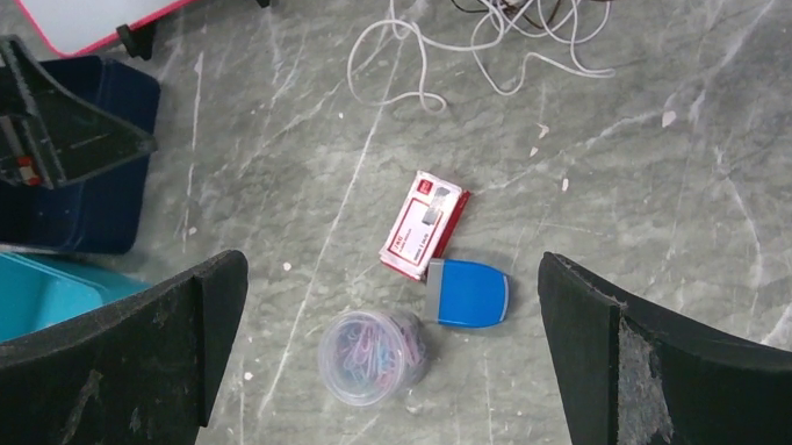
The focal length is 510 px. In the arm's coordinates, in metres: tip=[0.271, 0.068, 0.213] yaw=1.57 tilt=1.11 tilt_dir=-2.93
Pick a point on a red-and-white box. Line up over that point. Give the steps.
Red-and-white box: pixel (425, 224)
Spot straight below the gripper: (523, 282)
Error right in the image ~ -0.063 m
Error up in the image ~ 0.040 m
Image right, in the arm's axes = (cos(yaw), sin(yaw)) = (cos(1.57), sin(1.57)) = (0.001, 1.000)
Image up, in the arm's axes = (-sin(yaw), cos(yaw)) = (-1.000, 0.001)
Move = error right * image right + error up * image up = -0.063 * (0.001, 1.000) + 0.040 * (-1.000, 0.001) = (-0.040, -0.063) m
Target = tip + move = (0.271, 0.068) + (-0.040, -0.063) = (0.231, 0.005) m
Distance to move = sqrt((-0.040)**2 + (-0.063)**2) = 0.075 m
Lined up before the move (within 0.02 m)? 0.075 >= 0.02, so no
